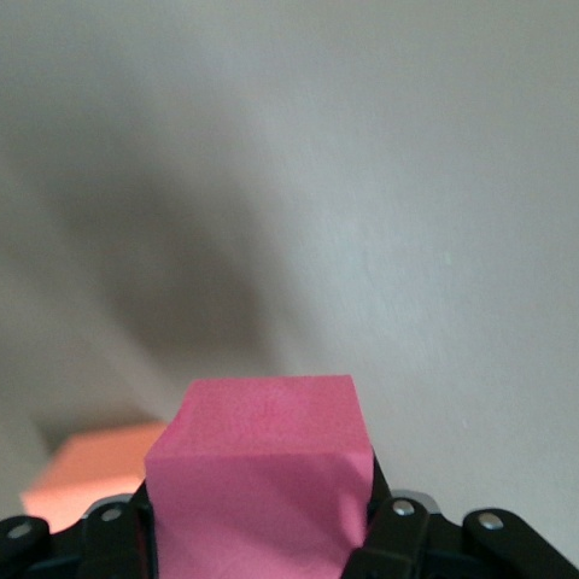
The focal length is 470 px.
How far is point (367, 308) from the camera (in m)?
0.27
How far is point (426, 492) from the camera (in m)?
0.30
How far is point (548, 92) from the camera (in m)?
0.26
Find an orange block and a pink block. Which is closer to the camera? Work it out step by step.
Orange block: at (98, 465), depth ≈ 23.8 cm
Pink block: at (258, 479), depth ≈ 11.2 cm
Comparison: 11.2 < 23.8
Closer: pink block
